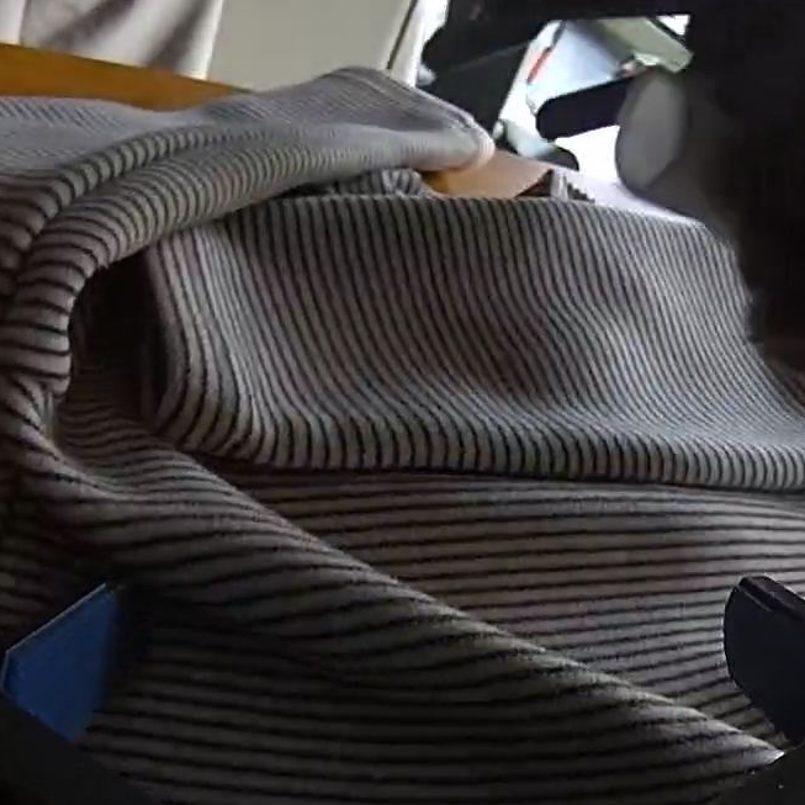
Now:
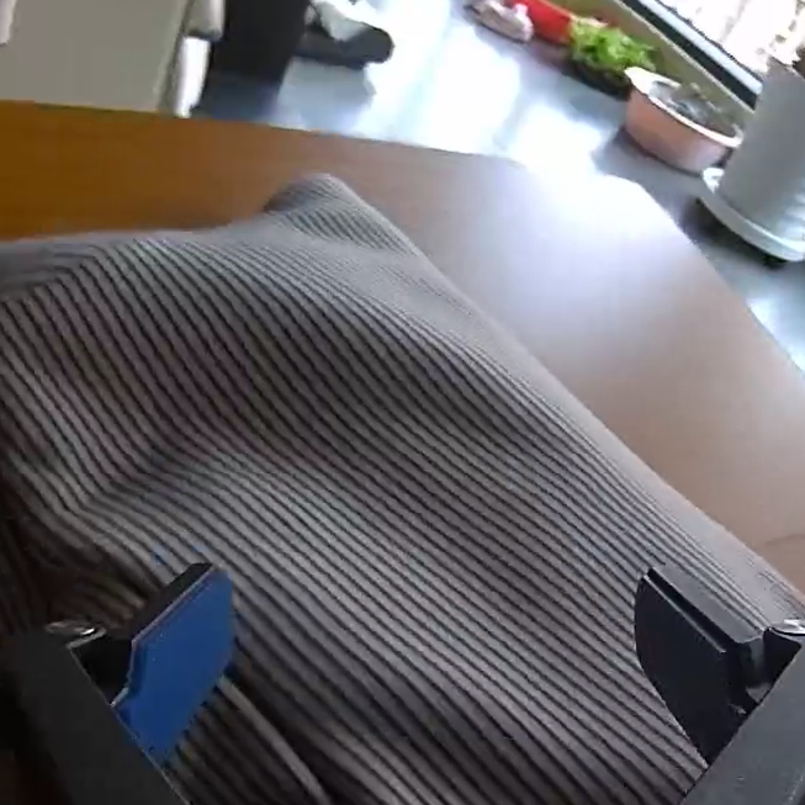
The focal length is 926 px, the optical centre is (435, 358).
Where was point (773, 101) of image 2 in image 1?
out of view
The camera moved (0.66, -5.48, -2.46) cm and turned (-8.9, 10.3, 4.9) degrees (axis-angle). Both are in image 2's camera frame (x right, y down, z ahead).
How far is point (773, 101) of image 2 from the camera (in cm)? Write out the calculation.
In image 1: out of view, so can't triangulate
Depth ≈ 196.7 cm
